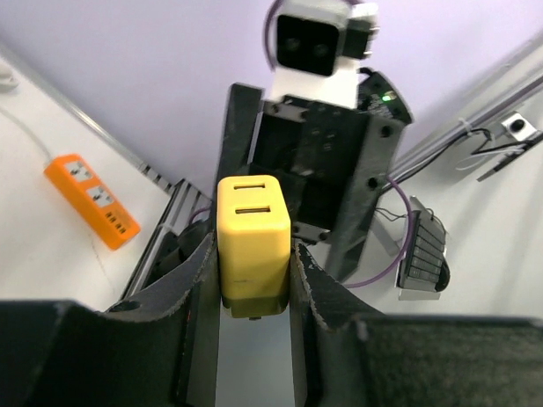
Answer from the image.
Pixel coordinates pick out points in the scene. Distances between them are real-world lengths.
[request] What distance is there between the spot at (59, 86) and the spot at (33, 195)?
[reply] Close to 318 millimeters.
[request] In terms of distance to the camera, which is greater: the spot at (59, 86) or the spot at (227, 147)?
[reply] It would be the spot at (59, 86).
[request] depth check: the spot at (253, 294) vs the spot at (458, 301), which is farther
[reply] It's the spot at (458, 301).
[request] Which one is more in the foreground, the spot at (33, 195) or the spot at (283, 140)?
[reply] It looks like the spot at (283, 140) is nearer.
